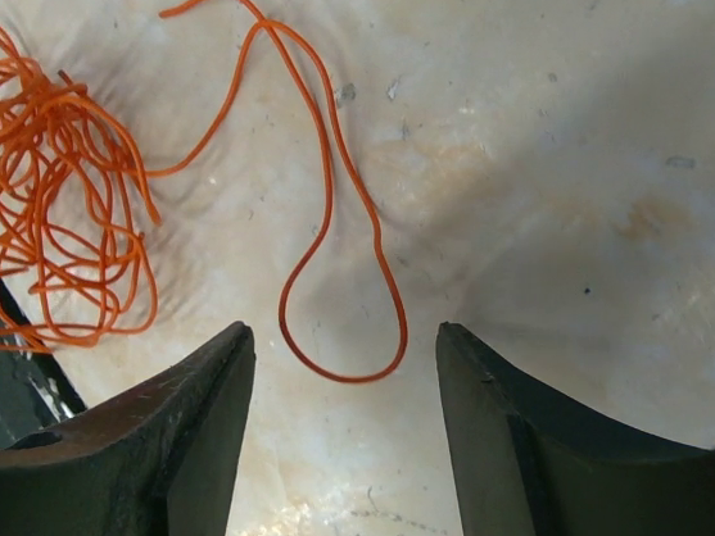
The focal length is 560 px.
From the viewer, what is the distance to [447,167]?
5.74 inches

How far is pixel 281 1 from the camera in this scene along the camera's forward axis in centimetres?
15.3

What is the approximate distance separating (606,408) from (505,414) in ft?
0.244

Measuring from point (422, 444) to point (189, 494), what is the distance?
3.68 inches

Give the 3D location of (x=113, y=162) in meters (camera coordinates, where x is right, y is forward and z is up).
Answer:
(-0.082, 0.186, 0.036)

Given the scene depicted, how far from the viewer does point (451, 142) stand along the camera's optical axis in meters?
0.144

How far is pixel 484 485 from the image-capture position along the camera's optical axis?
9.5 cm

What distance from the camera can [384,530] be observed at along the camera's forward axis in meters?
0.182

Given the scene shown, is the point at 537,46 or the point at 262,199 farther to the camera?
the point at 262,199

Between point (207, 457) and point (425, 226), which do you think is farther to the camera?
point (425, 226)

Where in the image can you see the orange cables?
(22, 176)

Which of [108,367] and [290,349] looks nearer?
[290,349]

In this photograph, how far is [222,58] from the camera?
0.539 ft

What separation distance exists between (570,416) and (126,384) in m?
0.180

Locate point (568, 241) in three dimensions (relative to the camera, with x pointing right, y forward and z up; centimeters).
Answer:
(5.3, 13.8, 0.7)

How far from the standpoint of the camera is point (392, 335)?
16.4 cm

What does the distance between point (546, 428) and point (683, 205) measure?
79 mm

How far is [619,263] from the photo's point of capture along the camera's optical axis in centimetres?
13.5

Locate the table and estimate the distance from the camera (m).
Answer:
(614, 176), 0.131 m
